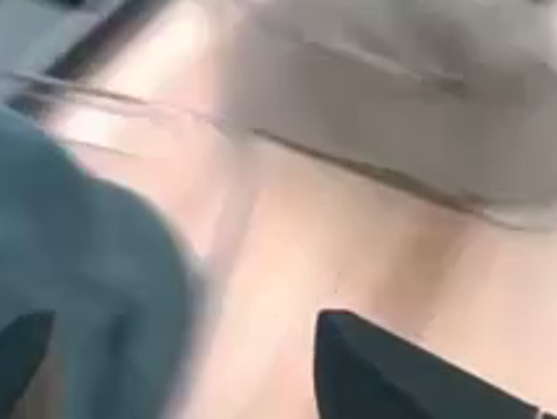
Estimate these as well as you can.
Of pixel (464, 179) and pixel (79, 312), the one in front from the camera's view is pixel (79, 312).
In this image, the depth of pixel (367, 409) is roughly 9.1 centimetres.
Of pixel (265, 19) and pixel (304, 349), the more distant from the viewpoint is pixel (265, 19).
